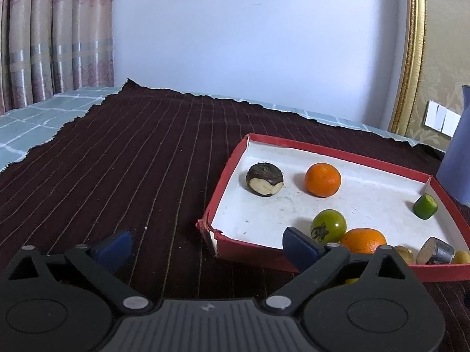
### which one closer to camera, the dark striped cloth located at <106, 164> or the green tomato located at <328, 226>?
The closer one is the green tomato.

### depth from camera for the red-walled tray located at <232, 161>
It's roughly 0.265 meters from the lens.

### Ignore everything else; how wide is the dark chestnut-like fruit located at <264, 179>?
0.041 meters wide.

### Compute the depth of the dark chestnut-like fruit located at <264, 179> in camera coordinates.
Depth: 0.249 meters.

